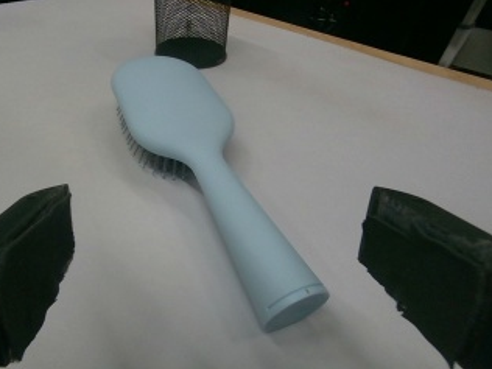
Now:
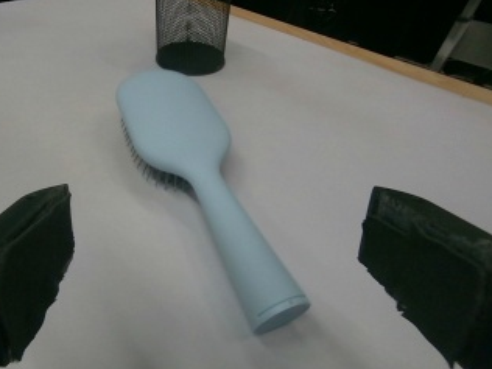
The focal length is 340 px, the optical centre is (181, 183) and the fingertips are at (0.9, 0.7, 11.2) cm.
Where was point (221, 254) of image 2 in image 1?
[226, 243]
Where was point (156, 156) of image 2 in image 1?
[154, 141]
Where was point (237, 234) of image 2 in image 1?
[243, 219]
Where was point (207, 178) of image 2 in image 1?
[210, 163]
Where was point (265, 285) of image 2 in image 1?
[277, 274]
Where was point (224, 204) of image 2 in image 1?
[229, 188]
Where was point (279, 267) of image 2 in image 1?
[292, 253]
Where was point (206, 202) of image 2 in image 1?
[209, 188]
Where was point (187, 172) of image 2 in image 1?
[188, 157]
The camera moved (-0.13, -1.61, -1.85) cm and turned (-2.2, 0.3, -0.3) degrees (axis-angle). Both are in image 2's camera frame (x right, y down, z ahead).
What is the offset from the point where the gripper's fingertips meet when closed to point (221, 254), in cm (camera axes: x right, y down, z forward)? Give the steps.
Match in image 1: (226, 243)
Lens distortion: small
With the camera's turn undone = (226, 243) rotated by (2.2, -0.3, 0.3) degrees = (224, 230)
Disparity in y = 230 - 254 = -24 px
Pixels from centre = 230 - 183 = 47 px
Depth = (focal length × move down - pixels from centre × move ahead) / disparity = (340 × (-1.61) - 47 × (-1.85)) / (-24) = (-547.4 - (-86.95)) / (-24) = -460.45 / (-24) = 19.2 cm
Right of the camera = (x - centre x) × depth / focal length = (221 - 181) × 19.2 / 340 = 2.3 cm
Down from the camera = (y - centre y) × depth / focal length = (254 - 183) × 19.2 / 340 = 4.0 cm
From the fingertips = (right, down, depth) - fingertips = (2.3, 4.0, 19.2) - (0.9, 0.7, 11.2) = (1.4, 3.3, 8.0) cm
Is that point where the fingertips would close? no
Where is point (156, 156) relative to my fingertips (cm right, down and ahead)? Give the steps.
Match in image 1: (154, 141)
Lens distortion: small
With the camera's turn undone = (154, 141) rotated by (2.2, -0.3, 0.3) degrees = (152, 128)
Disparity in y = 128 - 156 = -28 px
Pixels from centre = 128 - 183 = -55 px
Depth = (focal length × move down - pixels from centre × move ahead) / disparity = (340 × (-1.61) - (-55) × (-1.85)) / (-28) = (-547.4 - 101.75) / (-28) = -649.15 / (-28) = 23.2 cm
Right of the camera = (x - centre x) × depth / focal length = (156 - 181) × 23.2 / 340 = -1.7 cm
Down from the camera = (y - centre y) × depth / focal length = (156 - 183) × 23.2 / 340 = -1.8 cm
From the fingertips = (right, down, depth) - fingertips = (-1.7, -1.8, 23.2) - (0.9, 0.7, 11.2) = (-2.6, -2.5, 12.0) cm
Is that point where the fingertips would close? no
